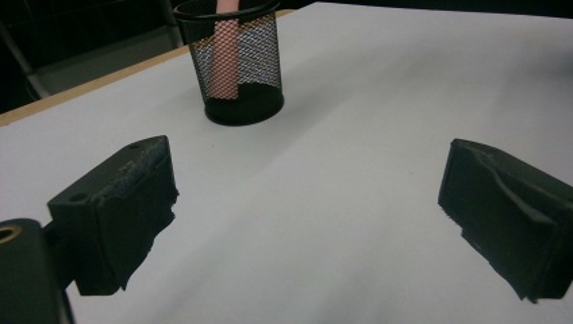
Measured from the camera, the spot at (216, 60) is 24.3 centimetres away.
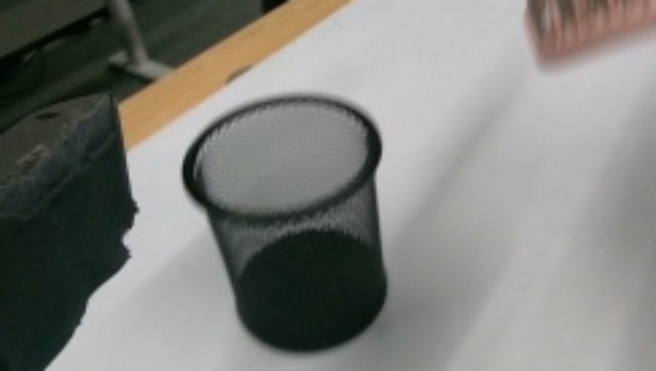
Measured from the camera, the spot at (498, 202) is 35.8 centimetres away.
